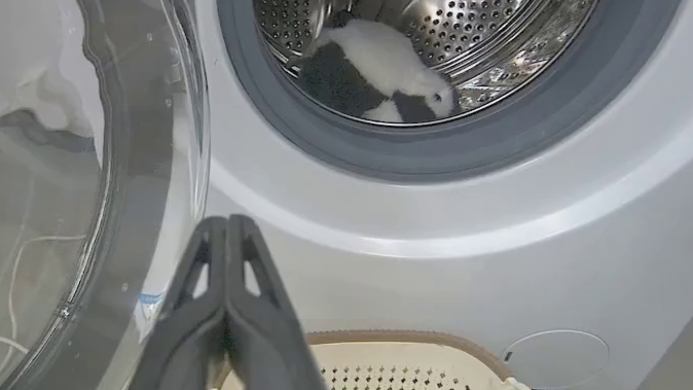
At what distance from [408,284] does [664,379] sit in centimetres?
40.9

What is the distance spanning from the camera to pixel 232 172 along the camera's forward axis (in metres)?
0.479

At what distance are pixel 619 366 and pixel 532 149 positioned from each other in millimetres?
310

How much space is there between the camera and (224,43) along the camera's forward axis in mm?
407

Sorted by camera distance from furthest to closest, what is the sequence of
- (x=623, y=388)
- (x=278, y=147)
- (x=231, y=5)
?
(x=623, y=388)
(x=278, y=147)
(x=231, y=5)

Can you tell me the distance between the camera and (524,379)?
2.104ft

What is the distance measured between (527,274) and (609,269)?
0.071 metres

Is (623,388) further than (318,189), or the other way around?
(623,388)

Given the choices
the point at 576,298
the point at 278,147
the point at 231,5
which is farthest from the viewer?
the point at 576,298

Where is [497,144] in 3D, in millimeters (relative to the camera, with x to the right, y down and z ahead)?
(127, -44, 474)

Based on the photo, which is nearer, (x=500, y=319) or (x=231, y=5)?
(x=231, y=5)

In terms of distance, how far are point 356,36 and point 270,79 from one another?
0.237 metres

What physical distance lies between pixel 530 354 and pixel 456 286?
140mm

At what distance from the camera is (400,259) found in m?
0.524

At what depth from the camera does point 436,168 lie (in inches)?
19.20

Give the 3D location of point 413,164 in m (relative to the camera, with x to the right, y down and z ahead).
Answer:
(0.059, -0.028, 0.485)

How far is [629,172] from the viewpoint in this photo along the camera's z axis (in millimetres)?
484

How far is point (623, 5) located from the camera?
414 mm

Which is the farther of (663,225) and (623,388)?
(623,388)

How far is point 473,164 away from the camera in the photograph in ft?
1.592

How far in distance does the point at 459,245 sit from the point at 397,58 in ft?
0.829

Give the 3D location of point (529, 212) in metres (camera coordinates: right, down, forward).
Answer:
(0.165, 0.017, 0.510)

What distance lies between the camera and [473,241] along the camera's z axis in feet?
1.716
